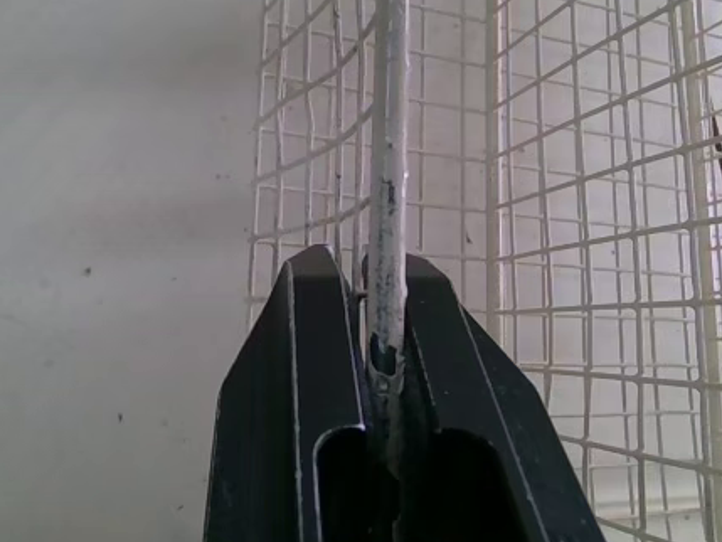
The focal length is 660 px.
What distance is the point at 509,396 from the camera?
69mm

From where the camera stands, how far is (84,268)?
15.2 centimetres

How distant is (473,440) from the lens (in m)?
0.064

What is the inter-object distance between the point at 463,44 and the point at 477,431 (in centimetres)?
16.0

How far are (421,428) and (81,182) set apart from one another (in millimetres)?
120

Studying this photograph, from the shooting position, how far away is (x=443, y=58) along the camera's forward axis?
0.196 metres

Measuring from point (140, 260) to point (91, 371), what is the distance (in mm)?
29

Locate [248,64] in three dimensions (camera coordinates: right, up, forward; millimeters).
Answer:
(-30, 55, 172)

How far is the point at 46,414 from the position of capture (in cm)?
14.7

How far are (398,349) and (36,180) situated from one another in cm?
11.6

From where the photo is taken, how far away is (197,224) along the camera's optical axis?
0.164m

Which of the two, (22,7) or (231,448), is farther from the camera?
(22,7)

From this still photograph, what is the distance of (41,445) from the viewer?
0.146 metres

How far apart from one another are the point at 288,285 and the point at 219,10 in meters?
0.122

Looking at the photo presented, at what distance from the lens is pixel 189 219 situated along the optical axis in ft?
0.535

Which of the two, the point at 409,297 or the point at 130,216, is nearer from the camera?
the point at 409,297

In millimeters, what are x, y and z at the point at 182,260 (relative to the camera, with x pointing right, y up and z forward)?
(-45, 3, 162)

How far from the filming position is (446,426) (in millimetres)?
64

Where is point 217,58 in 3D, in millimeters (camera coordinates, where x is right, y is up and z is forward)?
(-38, 56, 169)

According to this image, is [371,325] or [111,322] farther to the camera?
[111,322]
